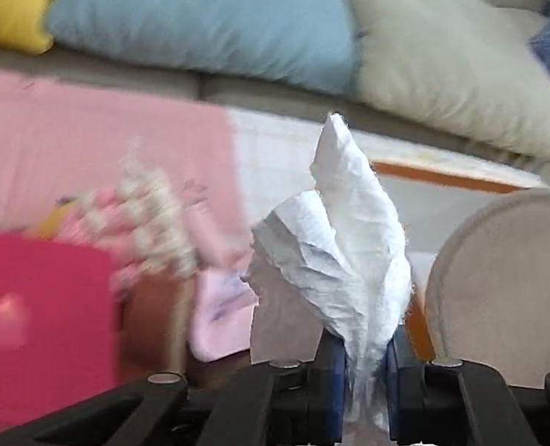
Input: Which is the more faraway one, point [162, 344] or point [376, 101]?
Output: Point [376, 101]
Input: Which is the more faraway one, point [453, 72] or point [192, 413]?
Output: Point [453, 72]
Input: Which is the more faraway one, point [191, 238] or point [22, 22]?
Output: Point [22, 22]
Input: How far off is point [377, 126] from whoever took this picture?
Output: 79.7 cm
